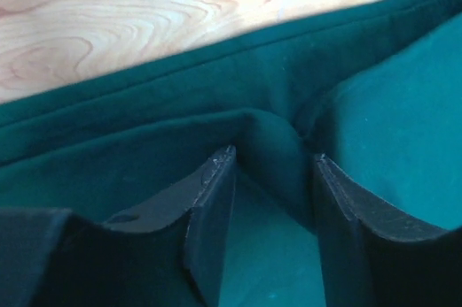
Question: What is the separation between the fingertips and the green cloth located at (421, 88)?
(A) 4.3 in
(B) 6.0 in
(C) 8.5 in
Answer: (A)

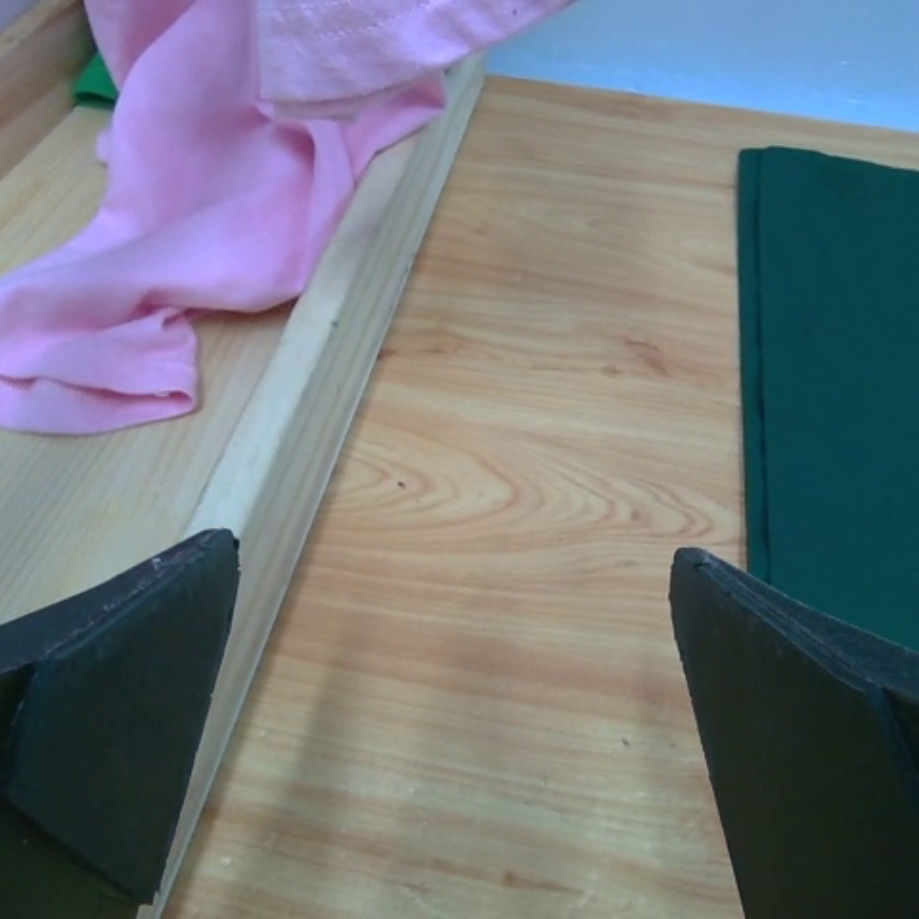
Question: What is the separation between the fingertips and the pink cloth located at (234, 177)?
(A) 10.0 in
(B) 5.1 in
Answer: (A)

